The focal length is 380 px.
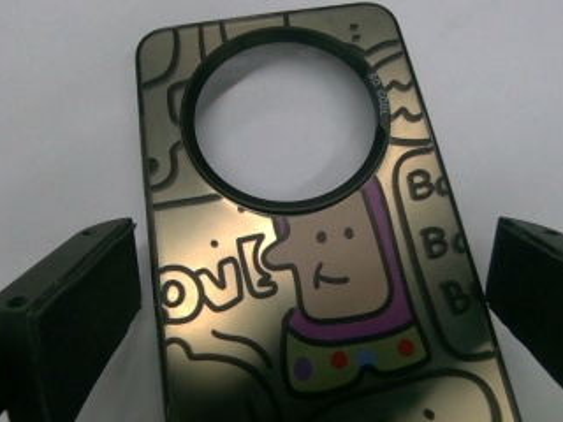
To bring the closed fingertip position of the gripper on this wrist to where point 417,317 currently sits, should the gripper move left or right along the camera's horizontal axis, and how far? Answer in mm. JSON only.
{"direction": "right", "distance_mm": 25}

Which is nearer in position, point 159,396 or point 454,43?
point 159,396

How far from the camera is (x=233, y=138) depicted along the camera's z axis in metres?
0.114

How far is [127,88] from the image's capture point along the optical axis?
11.7cm

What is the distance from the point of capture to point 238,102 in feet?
0.383

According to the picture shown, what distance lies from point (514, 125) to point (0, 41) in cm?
16.4

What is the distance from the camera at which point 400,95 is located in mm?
107

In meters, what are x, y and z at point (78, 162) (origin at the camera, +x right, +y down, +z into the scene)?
(-0.060, -0.014, 0.110)

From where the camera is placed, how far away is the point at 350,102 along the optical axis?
0.118 metres

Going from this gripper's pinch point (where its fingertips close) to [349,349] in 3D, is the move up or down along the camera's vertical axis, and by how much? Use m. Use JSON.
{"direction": "down", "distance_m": 0.024}

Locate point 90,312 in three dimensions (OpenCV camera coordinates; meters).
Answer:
(-0.034, 0.018, 0.067)

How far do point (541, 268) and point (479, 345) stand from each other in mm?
28

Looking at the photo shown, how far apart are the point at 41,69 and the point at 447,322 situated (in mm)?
138

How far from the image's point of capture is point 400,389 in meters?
0.087

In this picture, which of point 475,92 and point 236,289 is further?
point 475,92

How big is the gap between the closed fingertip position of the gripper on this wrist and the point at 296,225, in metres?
0.018

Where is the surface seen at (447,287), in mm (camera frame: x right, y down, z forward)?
(40, 19, 93)

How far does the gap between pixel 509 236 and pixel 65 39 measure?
0.138m

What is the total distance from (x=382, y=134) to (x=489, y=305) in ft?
0.166

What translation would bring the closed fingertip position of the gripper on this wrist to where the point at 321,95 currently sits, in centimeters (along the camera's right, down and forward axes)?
(0.5, -4.3, 0.5)

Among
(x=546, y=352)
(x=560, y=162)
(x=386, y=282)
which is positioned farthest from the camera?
(x=560, y=162)

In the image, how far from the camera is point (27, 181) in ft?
0.354

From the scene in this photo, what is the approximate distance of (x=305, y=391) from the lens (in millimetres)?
86

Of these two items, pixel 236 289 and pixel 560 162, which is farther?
pixel 560 162

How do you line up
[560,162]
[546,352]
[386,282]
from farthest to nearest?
[560,162]
[386,282]
[546,352]

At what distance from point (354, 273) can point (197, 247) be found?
3.9 centimetres

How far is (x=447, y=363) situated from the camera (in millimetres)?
88
